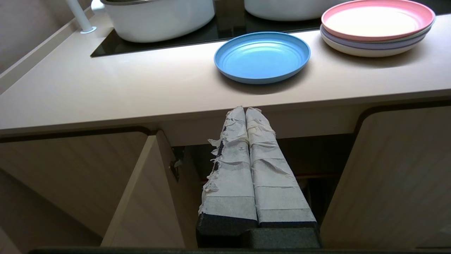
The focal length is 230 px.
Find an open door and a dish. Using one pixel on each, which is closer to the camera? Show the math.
Open door: at (141, 191), depth ≈ 37.9 cm
Dish: at (262, 57), depth ≈ 50.5 cm
Depths: 37.9 < 50.5
Answer: open door
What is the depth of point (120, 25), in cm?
62.0
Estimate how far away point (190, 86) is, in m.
0.470
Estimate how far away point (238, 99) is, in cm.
42.0
